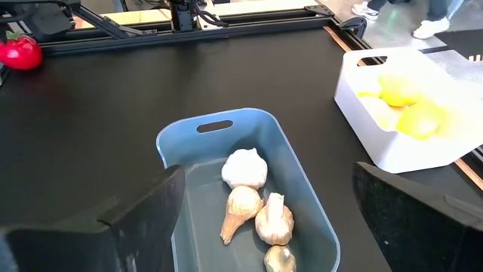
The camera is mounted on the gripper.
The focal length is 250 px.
camera range to the white basket: 32 cm.
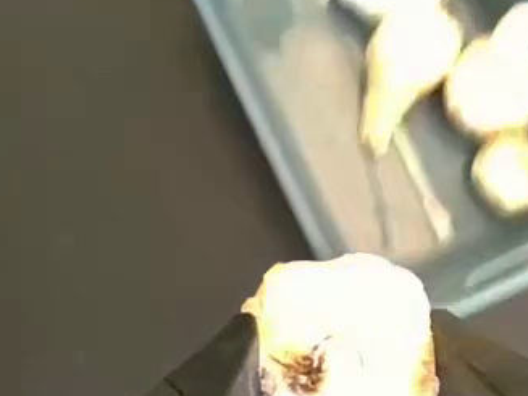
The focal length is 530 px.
camera range to the whitish bulb at pixel (x=414, y=46): 23 cm.
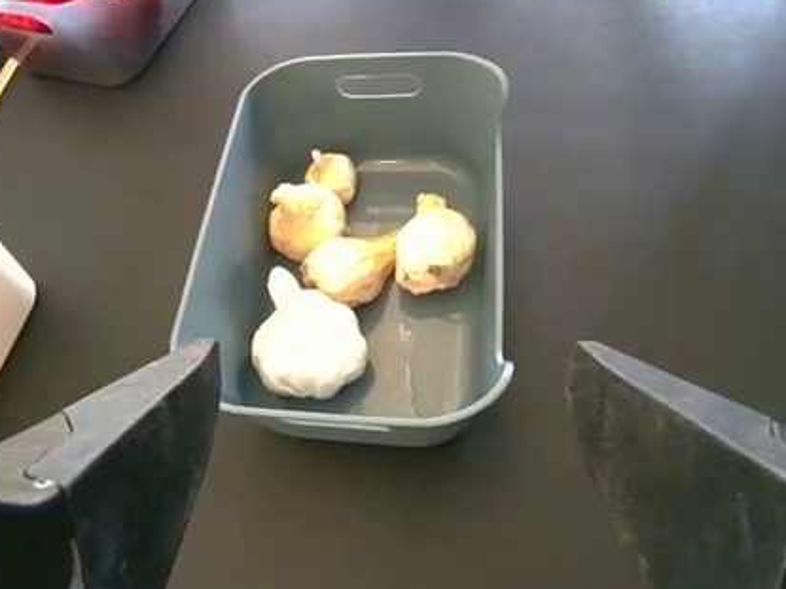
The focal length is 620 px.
camera range to the white garlic bulb at pixel (x=434, y=256): 32 cm.
